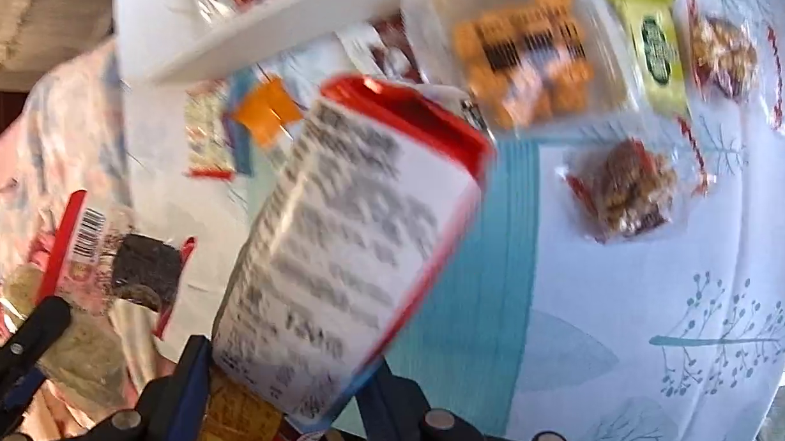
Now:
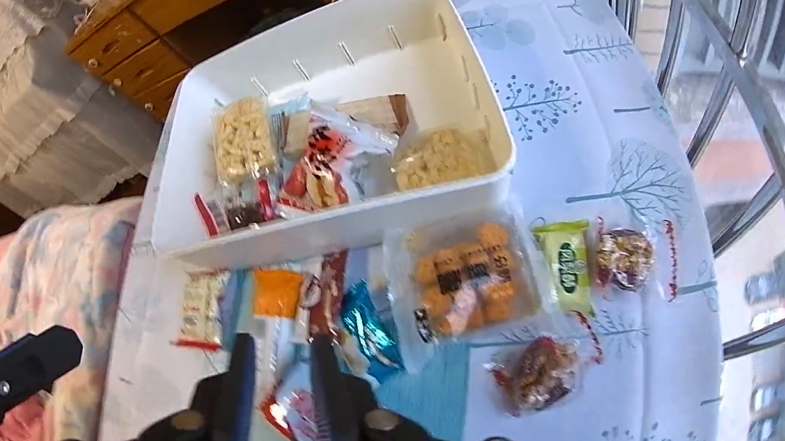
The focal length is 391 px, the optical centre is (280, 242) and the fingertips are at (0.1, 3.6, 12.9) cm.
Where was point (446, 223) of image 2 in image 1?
out of view
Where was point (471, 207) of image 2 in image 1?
out of view
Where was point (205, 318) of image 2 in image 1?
[211, 143]
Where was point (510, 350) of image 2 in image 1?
[590, 151]
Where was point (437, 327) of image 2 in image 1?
[492, 118]
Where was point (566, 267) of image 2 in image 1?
[654, 49]
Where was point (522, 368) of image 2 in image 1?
[607, 181]
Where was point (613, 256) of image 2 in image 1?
[714, 50]
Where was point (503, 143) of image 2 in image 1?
out of view
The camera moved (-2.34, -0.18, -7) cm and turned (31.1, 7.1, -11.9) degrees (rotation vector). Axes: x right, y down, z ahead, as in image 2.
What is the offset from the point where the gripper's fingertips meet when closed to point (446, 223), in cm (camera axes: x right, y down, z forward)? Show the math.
Match in image 1: out of view, so can't triangulate
Estimated depth: about 26.8 cm
Right of the camera: about 12.1 cm
Down from the camera: about -1.4 cm
From the fingertips = (right, down, depth) - fingertips = (12.1, -1.4, 26.8) - (0.1, 3.6, 12.9) = (12.0, -5.0, 13.9) cm
Is that point where the fingertips would close? no
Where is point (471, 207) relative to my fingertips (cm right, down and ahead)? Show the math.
Match in image 1: out of view, so can't triangulate
Estimated depth: about 25.0 cm
Right of the camera: about 13.4 cm
Down from the camera: about -2.5 cm
From the fingertips = (right, down, depth) - fingertips = (13.4, -2.5, 25.0) - (0.1, 3.6, 12.9) = (13.3, -6.1, 12.1) cm
Is that point where the fingertips would close? no
